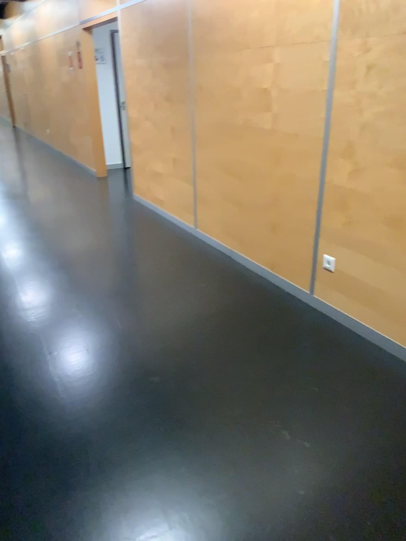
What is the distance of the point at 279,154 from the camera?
291 centimetres

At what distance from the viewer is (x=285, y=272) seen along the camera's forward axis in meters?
3.13

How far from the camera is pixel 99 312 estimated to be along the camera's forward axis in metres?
2.93

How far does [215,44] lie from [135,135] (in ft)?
6.24

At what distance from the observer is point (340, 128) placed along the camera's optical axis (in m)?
2.40

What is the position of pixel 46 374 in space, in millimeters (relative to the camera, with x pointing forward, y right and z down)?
(2328, -812, 538)

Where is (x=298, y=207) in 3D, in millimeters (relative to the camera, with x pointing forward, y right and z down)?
(2865, 611, -407)

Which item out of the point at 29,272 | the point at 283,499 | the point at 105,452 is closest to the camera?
the point at 283,499

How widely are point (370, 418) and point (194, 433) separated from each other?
0.78m

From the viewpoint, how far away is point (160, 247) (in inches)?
159

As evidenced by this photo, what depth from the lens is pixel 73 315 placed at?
2.91 metres

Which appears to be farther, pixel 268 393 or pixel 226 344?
pixel 226 344

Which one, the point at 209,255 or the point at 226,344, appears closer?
the point at 226,344

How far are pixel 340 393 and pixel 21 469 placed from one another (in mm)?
1438

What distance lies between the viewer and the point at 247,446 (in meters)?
1.85

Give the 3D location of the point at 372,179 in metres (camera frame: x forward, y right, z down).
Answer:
(2.28, 0.87, -0.46)

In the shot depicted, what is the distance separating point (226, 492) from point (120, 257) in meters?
2.48

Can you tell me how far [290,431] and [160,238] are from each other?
8.68 ft

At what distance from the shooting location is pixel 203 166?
3815mm

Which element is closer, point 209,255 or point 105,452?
point 105,452

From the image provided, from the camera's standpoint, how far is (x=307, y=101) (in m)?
2.59

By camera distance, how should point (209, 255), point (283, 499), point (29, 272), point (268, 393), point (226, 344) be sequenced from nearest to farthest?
point (283, 499) < point (268, 393) < point (226, 344) < point (29, 272) < point (209, 255)

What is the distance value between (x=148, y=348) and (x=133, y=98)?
10.8 ft
